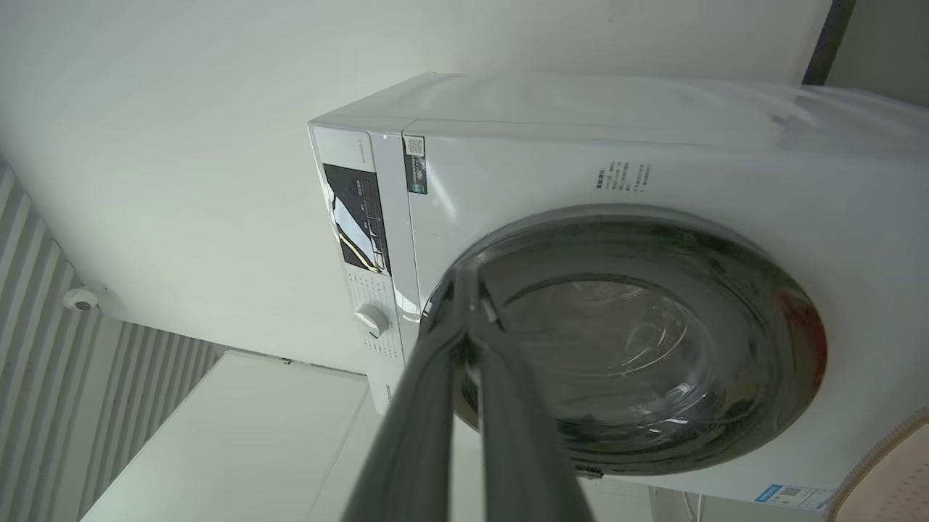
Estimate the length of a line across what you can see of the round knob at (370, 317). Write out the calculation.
Real span ≈ 5.4 cm
Edge pixels: (359, 306), (385, 331)
Span in pixels = √((385 − 359)² + (331 − 306)²) = 36 px
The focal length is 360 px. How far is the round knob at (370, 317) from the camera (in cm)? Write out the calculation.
Depth = focal length × real span / span in pixels = 360 × 5.4 / 36 = 54.0 cm
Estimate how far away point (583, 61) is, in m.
0.82
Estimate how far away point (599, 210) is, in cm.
35.1
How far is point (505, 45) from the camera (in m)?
0.83
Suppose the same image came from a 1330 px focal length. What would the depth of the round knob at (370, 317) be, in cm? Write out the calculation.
Depth = focal length × real span / span in pixels = 1330 × 5.4 / 36 = 199.5 cm
